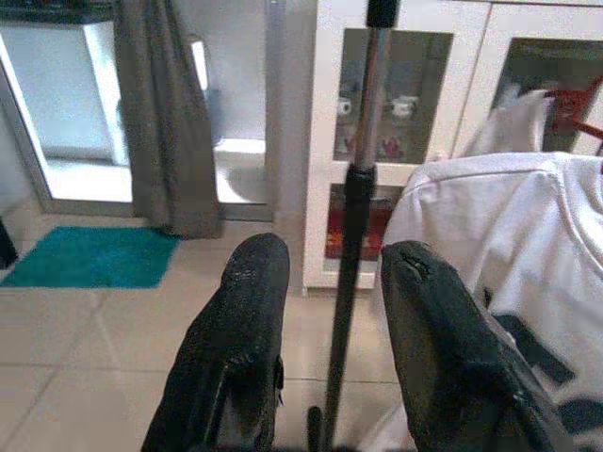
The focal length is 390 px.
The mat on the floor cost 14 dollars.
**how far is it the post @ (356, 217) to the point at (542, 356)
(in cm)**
20.1 cm

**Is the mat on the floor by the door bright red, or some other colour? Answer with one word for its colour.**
Teal

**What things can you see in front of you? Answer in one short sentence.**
I can see a vertical pole, a white garment, a cabinet with glass doors, a curtain and a floor mat.

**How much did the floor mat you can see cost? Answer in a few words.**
14 dollars

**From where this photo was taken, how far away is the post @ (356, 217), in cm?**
37.3 cm

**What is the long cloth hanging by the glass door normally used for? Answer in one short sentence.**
It is a curtain, used to block light and give privacy.

